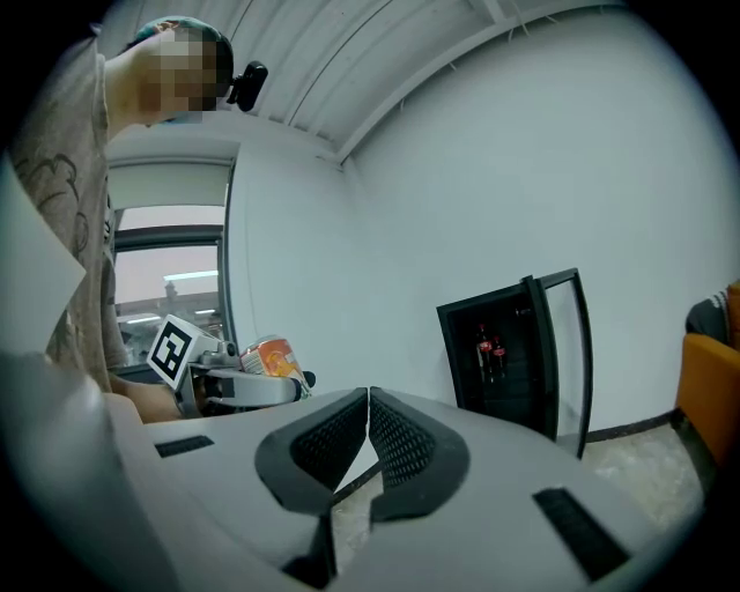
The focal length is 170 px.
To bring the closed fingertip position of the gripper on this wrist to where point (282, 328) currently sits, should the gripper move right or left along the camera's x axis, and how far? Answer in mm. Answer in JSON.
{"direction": "left", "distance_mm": 455}

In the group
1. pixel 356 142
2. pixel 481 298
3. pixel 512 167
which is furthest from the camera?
pixel 356 142

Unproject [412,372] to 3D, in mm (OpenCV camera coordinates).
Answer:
(309, 575, 1223)

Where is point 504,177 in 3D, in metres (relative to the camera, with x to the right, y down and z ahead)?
(0.792, -0.701, 0.764)

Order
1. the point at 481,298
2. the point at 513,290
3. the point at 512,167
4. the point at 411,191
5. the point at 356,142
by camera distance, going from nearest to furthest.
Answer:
the point at 513,290 < the point at 481,298 < the point at 512,167 < the point at 411,191 < the point at 356,142

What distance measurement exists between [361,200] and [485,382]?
167.4 cm

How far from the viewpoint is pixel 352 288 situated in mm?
1241

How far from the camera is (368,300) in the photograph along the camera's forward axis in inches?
51.56

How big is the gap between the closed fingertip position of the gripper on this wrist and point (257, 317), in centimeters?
88.5

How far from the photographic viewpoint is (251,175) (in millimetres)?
955

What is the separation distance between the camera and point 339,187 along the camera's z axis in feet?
4.982

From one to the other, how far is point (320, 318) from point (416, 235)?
33.99 inches

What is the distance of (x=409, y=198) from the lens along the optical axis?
47.41 inches

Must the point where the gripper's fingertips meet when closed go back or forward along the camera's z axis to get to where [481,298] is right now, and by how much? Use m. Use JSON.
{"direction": "forward", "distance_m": 0.486}

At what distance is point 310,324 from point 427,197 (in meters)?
1.152

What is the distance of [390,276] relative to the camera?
134.4cm

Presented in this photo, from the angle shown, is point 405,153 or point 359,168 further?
point 359,168

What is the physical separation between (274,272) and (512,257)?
133.6cm

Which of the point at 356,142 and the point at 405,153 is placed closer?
the point at 405,153

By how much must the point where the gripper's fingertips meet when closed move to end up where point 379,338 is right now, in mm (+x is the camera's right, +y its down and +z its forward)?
(74, 259, 1157)

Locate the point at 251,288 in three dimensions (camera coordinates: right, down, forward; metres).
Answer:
(-0.620, -0.038, 0.807)

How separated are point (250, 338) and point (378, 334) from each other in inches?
32.87

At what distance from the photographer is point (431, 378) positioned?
1.129 metres

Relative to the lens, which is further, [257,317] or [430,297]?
[430,297]

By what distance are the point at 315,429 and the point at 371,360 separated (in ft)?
3.807

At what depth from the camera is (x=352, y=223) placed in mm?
1463

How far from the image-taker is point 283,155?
1.197m
